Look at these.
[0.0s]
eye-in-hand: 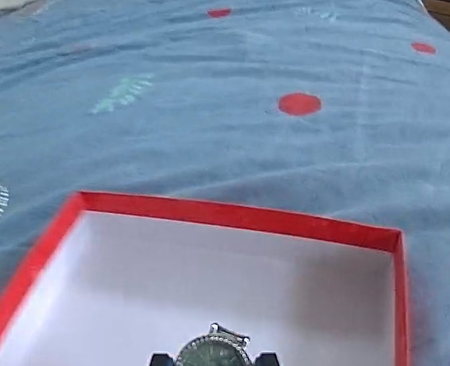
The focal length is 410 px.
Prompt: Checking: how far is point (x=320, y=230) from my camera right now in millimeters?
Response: 230 millimeters

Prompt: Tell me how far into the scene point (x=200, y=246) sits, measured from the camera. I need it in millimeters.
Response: 257 millimeters

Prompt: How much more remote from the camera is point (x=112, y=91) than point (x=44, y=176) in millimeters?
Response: 133 millimeters

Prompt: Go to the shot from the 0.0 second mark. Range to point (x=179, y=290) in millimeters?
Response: 238 millimeters

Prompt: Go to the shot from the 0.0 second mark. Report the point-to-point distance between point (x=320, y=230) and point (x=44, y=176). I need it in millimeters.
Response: 246 millimeters

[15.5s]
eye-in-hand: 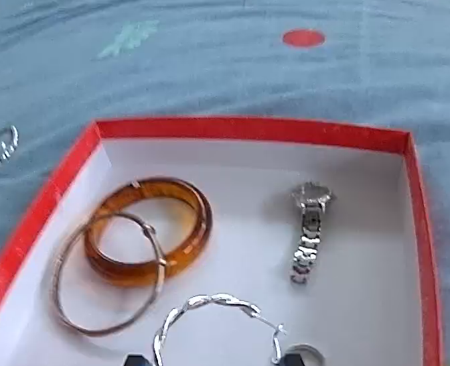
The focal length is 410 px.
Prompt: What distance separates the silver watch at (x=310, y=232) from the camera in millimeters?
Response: 218 millimeters

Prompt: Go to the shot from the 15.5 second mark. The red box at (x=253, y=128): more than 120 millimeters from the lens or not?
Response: Yes

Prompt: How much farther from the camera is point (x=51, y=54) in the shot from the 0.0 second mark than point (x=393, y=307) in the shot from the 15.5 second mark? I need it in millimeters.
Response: 454 millimeters

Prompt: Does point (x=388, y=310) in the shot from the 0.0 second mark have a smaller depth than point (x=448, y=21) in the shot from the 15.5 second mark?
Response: Yes

